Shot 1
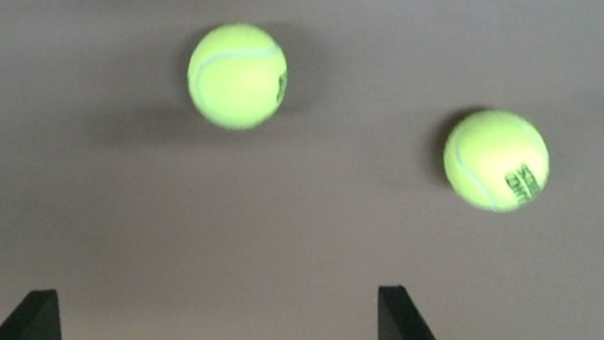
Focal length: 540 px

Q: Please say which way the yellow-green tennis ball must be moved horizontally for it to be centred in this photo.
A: left
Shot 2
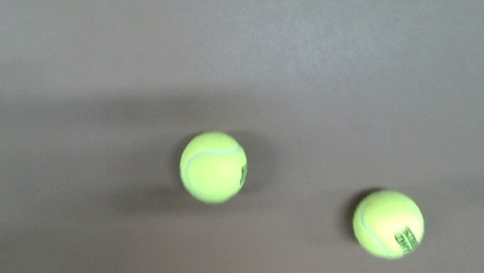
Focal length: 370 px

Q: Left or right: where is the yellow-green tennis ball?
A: right
